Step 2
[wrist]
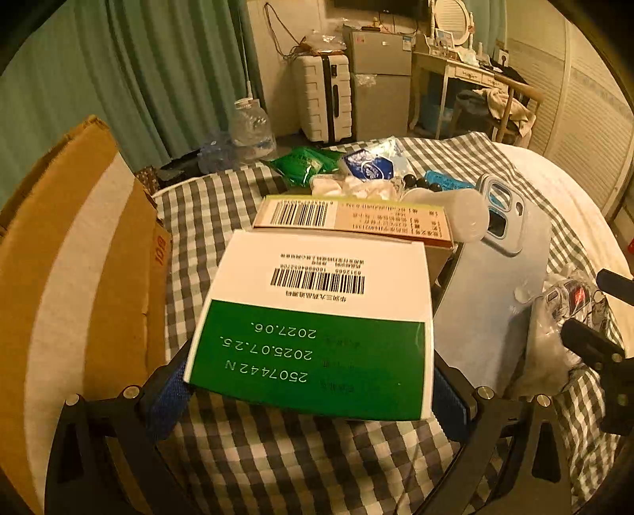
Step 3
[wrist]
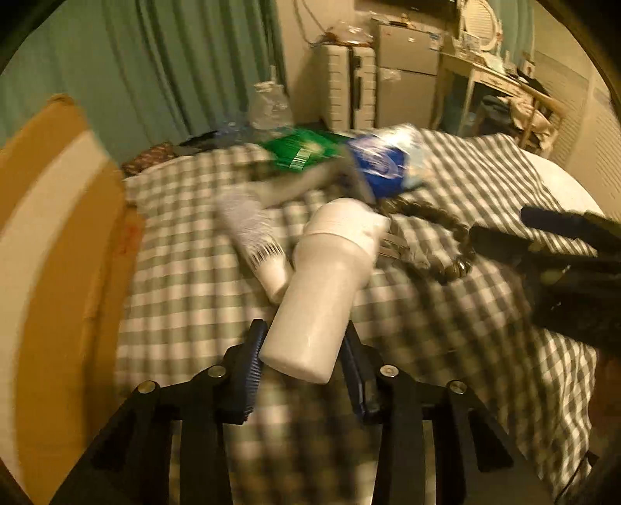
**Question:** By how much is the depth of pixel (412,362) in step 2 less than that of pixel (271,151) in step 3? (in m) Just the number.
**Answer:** 0.107

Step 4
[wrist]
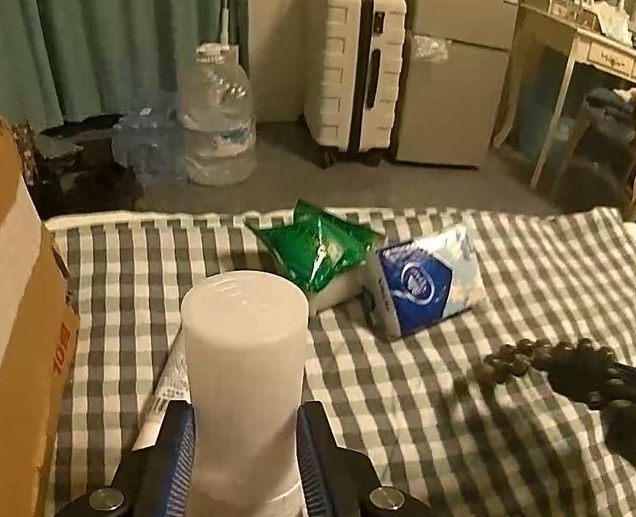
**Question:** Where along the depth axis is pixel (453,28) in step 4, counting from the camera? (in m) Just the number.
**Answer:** 1.307

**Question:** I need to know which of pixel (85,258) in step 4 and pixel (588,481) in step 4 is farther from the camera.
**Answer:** pixel (85,258) in step 4

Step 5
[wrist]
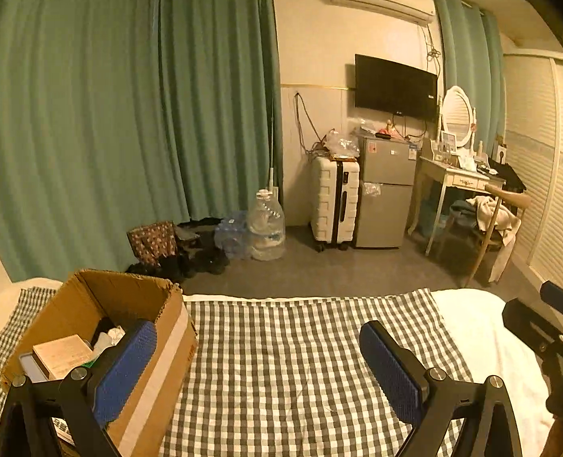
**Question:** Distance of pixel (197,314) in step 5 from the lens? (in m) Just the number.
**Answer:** 0.423

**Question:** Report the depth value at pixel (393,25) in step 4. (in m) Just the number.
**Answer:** 1.281

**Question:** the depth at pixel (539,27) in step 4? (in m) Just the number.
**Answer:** 1.465

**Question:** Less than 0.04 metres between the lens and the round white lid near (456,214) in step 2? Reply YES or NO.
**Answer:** NO.

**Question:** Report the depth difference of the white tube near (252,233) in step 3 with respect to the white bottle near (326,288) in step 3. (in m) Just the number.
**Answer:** 0.047

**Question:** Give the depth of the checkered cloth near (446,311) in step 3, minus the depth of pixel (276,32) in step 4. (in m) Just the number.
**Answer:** -1.496

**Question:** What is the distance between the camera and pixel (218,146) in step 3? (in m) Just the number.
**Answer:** 1.200

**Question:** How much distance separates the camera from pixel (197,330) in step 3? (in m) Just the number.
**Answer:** 0.131

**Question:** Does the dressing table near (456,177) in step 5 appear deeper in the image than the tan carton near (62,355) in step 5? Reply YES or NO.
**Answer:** YES.

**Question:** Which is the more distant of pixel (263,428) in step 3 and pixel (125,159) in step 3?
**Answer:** pixel (125,159) in step 3

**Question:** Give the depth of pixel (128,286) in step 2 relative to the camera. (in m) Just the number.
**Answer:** 0.119

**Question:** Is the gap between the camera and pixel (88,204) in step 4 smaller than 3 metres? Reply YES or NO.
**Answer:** YES.

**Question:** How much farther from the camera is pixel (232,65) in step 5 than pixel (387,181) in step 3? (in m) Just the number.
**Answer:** 1.410

